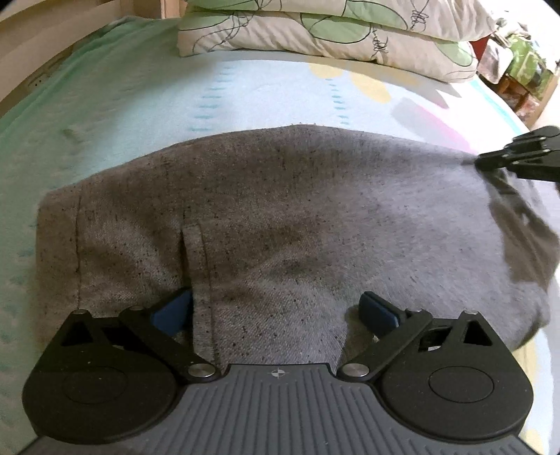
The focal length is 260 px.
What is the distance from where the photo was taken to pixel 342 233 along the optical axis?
158mm

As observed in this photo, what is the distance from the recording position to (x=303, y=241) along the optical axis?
5.93 inches

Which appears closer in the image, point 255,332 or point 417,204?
point 255,332

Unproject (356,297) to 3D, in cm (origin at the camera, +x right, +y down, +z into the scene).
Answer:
(4.1, 3.3, 14.1)

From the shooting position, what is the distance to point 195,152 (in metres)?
0.147

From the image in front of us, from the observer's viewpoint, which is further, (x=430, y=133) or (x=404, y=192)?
(x=430, y=133)

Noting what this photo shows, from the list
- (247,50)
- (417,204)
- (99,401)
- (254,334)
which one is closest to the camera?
(99,401)

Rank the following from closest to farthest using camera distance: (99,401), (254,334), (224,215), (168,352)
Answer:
1. (99,401)
2. (168,352)
3. (254,334)
4. (224,215)

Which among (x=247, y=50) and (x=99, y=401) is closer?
(x=99, y=401)

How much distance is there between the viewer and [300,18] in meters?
0.317

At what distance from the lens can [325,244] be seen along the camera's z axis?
0.152 m

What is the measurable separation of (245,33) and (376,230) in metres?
0.389

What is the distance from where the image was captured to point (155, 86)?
27.2cm

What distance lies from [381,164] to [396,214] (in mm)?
42

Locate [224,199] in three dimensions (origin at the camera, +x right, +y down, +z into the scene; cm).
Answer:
(-3.5, -2.3, 15.0)

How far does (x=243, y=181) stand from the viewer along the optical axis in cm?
15.4

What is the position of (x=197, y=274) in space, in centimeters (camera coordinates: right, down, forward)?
(-4.6, 1.9, 13.3)

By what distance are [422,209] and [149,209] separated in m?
0.192

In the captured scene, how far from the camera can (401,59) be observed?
0.371 metres

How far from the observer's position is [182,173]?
0.145 metres

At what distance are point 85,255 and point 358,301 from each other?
0.537 ft

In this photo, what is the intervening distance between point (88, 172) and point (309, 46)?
38.5 cm

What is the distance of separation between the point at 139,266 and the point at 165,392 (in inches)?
3.82
